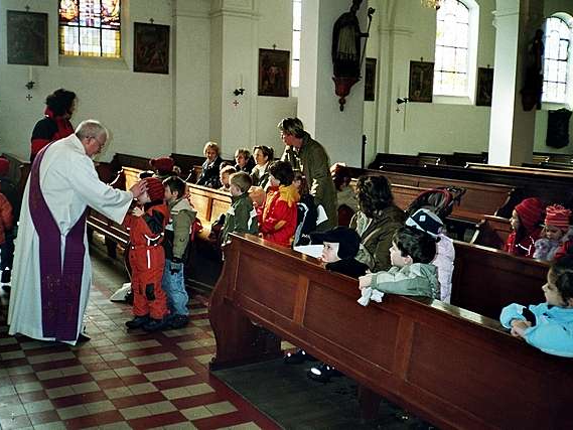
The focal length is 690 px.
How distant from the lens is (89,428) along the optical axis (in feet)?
13.7

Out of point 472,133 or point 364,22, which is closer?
point 364,22

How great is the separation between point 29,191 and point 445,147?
55.5 ft

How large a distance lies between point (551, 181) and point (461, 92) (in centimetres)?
1283

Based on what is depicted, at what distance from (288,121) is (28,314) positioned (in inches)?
124

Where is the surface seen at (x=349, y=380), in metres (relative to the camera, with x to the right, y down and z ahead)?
(0.46, 1.19, 5.00)

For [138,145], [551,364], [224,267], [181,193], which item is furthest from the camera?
[138,145]

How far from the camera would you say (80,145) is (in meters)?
5.69

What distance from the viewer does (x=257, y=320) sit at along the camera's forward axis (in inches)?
192

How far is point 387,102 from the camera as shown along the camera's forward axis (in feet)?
64.7

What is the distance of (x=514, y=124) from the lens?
14394 millimetres

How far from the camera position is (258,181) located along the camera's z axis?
857cm

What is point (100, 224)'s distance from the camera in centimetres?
941

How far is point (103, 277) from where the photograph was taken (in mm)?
8168

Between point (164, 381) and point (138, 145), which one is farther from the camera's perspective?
point (138, 145)

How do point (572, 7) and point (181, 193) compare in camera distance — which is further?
point (572, 7)

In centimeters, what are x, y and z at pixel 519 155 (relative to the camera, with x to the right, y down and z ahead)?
(491, -125, 1469)

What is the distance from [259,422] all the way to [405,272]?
1478 millimetres

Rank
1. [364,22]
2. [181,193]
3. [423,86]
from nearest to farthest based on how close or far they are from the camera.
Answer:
[181,193]
[364,22]
[423,86]

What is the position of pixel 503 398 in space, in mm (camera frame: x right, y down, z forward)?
(908, 769, 2918)

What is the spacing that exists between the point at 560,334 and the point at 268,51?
1603 cm

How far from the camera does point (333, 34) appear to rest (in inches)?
431

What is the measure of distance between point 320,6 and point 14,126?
27.5 ft
